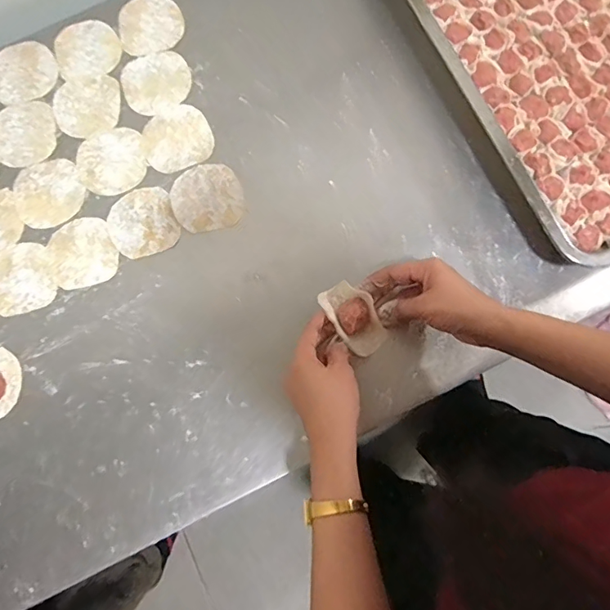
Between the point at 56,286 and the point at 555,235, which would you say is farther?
the point at 56,286

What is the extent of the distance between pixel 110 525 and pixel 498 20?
26.79 inches

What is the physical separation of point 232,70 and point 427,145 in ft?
0.813

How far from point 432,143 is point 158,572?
116.7cm

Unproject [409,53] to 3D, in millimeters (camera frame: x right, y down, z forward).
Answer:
(124, -300, 556)

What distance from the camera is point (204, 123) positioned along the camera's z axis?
543mm

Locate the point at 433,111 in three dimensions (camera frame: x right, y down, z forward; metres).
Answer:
(0.149, -0.224, 0.542)

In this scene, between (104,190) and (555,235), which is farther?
(104,190)

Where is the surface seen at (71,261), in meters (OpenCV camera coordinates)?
(-0.260, -0.049, 0.519)

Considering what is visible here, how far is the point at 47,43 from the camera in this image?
0.565m

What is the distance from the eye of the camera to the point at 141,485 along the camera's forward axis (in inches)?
19.06

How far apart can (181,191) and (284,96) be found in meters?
0.168

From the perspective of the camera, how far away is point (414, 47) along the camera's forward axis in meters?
0.553

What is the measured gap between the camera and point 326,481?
0.377m

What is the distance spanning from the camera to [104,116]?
0.547 metres

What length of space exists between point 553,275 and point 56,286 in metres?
0.540

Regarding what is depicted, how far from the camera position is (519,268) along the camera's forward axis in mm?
509

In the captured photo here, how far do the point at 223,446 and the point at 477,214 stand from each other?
367 mm

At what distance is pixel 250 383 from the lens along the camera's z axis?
19.46 inches

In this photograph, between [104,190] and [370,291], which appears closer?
[370,291]

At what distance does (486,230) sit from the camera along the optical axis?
51.5cm
